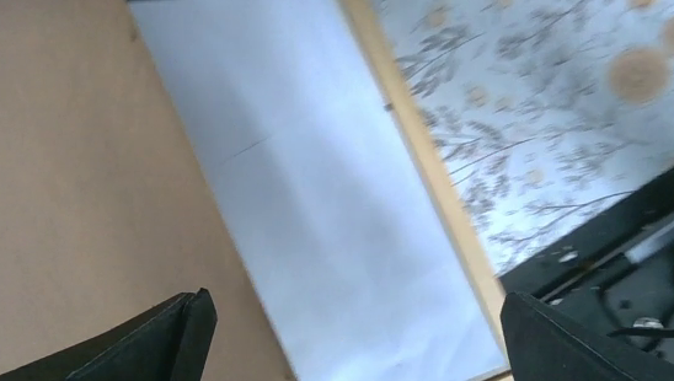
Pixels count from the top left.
Prompt: how far apart point (353, 111) and point (567, 103)
[m] Round it. Format: JSON
Response: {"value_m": 0.15}

Prompt: Depth of point (380, 54) from the viewer? [m] Round it. Format: JSON
Response: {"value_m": 0.38}

Prompt: how far away is point (373, 237) from the camera in this shot
[m] Round it. Format: JSON
Response: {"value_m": 0.37}

Prompt: Distance of point (590, 138) from the lens? [m] Round it. Format: JSON
Response: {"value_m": 0.35}

Prompt: what's the real distance point (380, 54) to point (373, 237)
[m] Round it. Format: JSON
Response: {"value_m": 0.13}

Prompt: How far is point (353, 111) from me, looking through this camera? [m] Round it. Format: JSON
Response: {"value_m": 0.38}

